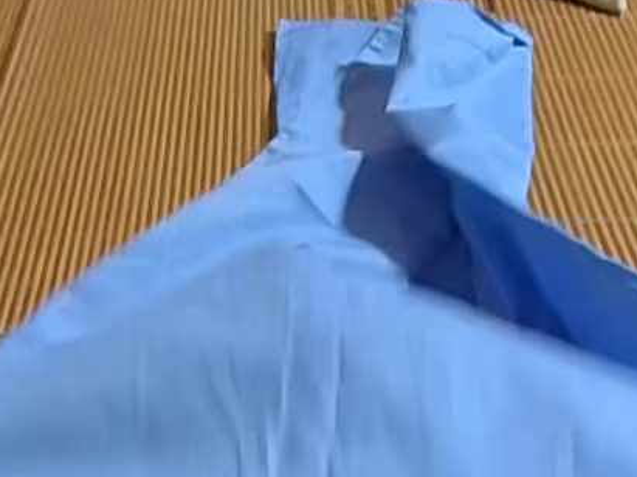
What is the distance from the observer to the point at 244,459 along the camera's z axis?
356mm

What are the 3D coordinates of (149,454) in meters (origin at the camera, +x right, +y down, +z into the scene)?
(-0.070, 0.087, 0.363)

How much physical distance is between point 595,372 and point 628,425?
0.92 inches

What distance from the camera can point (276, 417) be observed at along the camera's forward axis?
36.1cm

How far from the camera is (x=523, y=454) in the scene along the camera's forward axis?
352 mm

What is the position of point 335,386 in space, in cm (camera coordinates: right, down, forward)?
(0.5, 5.8, 36.3)

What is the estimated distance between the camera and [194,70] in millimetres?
664

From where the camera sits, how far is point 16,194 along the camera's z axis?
571 millimetres

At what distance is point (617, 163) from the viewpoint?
2.115ft

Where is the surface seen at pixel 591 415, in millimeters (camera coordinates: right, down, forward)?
(101, 66, 360)

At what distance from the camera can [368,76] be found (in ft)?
2.097

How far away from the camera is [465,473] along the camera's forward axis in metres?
0.349

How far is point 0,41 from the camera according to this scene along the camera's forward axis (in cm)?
67.2

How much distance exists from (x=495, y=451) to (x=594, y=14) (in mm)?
459
